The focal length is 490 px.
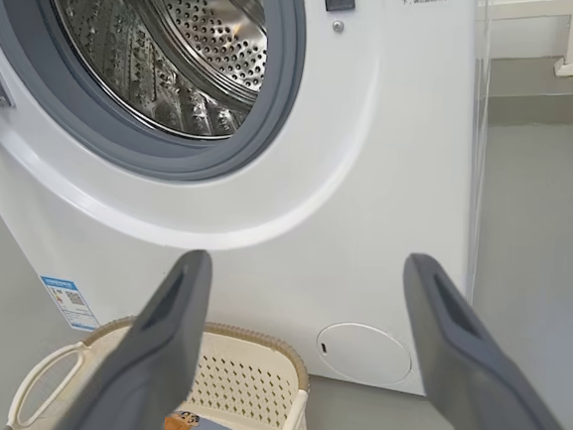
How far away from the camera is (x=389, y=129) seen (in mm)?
356

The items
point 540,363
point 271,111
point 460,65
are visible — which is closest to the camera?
point 460,65

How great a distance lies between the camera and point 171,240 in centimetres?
53.9

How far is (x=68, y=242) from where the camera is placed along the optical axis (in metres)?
0.617

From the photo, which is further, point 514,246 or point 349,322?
point 514,246

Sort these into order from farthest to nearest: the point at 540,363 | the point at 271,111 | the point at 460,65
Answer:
1. the point at 540,363
2. the point at 271,111
3. the point at 460,65

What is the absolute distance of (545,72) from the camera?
99.5cm

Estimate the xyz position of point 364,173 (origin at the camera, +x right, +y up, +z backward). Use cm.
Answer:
(6.2, 3.3, -38.8)

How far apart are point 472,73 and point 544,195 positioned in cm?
58.0

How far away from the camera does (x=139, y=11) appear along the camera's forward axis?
58.2cm

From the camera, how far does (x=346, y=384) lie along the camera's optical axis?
595 mm

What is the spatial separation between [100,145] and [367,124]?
288 mm

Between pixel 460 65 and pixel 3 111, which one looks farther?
pixel 3 111

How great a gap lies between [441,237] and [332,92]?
14.5cm

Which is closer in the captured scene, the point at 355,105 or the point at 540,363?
the point at 355,105

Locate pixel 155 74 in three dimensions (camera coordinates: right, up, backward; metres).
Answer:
(-0.156, 0.166, -0.576)

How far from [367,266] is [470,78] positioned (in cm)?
19.7

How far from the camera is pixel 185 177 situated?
0.496 m

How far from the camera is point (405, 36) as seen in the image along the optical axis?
0.310m

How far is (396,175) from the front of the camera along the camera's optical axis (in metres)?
0.378

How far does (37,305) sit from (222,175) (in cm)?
52.3

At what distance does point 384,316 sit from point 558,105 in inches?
27.54

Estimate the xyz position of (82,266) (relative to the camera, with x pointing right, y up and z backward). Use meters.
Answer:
(-0.260, -0.065, -0.634)
